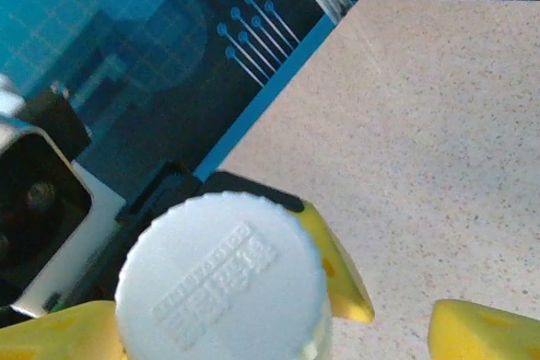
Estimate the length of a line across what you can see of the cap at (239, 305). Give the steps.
True size ≈ 4.0 cm
Edges: (117, 314), (327, 300)
Size in pixels = √((327 - 117)² + (314 - 300)²) = 210 px
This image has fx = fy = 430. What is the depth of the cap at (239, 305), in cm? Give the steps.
Depth = focal length × true size / size in pixels = 430 × 4.0 / 210 = 8.2 cm
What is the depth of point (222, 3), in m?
0.734
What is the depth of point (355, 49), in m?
0.680
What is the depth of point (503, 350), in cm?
6.7
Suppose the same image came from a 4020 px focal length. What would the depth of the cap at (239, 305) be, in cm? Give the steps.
Depth = focal length × true size / size in pixels = 4020 × 4.0 / 210 = 76.6 cm
